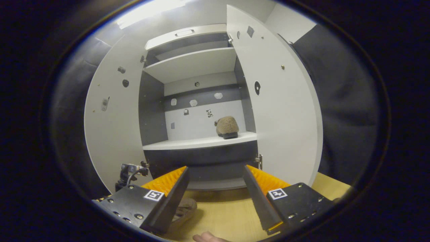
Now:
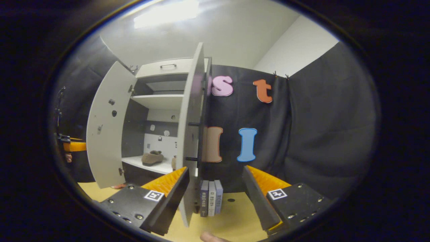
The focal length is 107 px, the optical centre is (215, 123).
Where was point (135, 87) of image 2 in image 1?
[147, 58]
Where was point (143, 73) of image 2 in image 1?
[153, 44]
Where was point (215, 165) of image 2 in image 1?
hidden
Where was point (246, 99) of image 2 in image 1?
hidden
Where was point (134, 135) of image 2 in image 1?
[153, 115]
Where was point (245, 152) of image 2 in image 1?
hidden
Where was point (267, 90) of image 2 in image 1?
hidden
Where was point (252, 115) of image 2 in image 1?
hidden
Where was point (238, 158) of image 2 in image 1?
hidden
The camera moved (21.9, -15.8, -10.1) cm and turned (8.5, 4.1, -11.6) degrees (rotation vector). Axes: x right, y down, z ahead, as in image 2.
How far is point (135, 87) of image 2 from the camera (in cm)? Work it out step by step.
Match in image 1: (147, 58)
Lens distortion: too large to triangulate
Estimated depth ≈ 57.8 cm
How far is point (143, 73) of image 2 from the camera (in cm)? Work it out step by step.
Match in image 1: (153, 44)
Lens distortion: too large to triangulate
Estimated depth ≈ 56.1 cm
